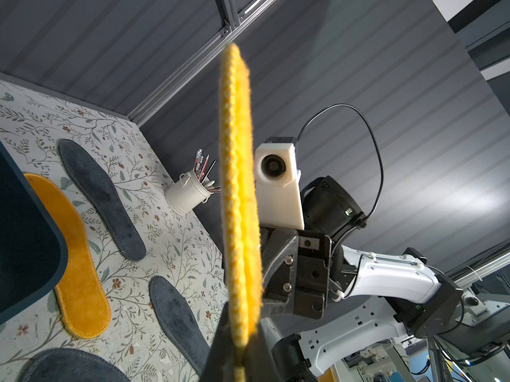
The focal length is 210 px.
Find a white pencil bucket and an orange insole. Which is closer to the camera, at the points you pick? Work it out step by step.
White pencil bucket: at (187, 193), depth ~ 60.9 cm
Orange insole: at (83, 303), depth ~ 27.8 cm
Compare the depths: 27.8 < 60.9
Closer to the camera: orange insole
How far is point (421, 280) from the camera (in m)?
0.33
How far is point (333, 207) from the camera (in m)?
0.24
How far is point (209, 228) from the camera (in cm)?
76.3
